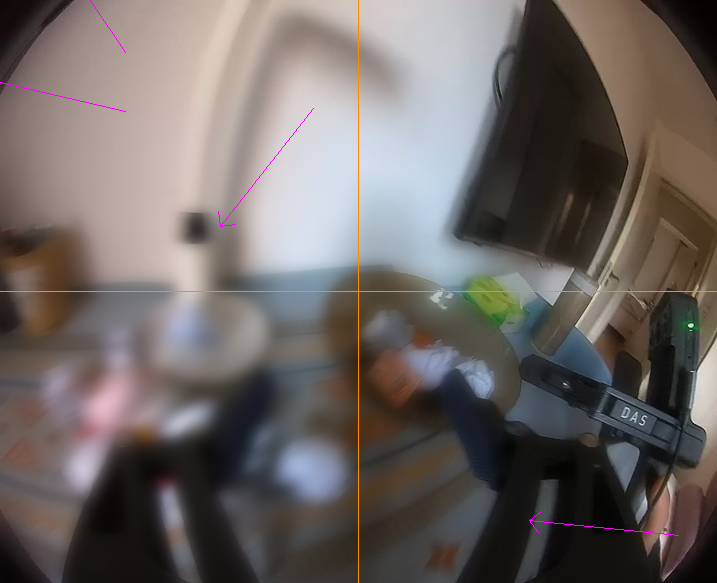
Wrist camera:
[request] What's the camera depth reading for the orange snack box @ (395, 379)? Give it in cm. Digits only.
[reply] 27.0
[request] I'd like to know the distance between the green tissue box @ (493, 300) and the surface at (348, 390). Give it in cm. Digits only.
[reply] 37.7
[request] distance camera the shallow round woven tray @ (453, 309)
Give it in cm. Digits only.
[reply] 38.8
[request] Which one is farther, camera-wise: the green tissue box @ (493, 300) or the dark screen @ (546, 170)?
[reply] green tissue box
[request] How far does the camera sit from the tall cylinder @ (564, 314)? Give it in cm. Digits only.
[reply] 43.2
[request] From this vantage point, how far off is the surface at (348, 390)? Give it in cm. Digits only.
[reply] 29.9
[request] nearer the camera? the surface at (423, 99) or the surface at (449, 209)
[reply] surface at (423, 99)
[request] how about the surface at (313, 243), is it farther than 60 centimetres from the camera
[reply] No
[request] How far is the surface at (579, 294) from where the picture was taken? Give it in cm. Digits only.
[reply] 39.4
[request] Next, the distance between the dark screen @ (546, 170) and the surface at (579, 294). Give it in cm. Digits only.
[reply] 23.8
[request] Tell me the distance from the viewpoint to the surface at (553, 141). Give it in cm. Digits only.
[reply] 33.3
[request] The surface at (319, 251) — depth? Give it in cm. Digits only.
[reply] 41.8
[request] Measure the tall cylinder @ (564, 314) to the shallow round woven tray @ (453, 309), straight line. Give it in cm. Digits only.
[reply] 27.6
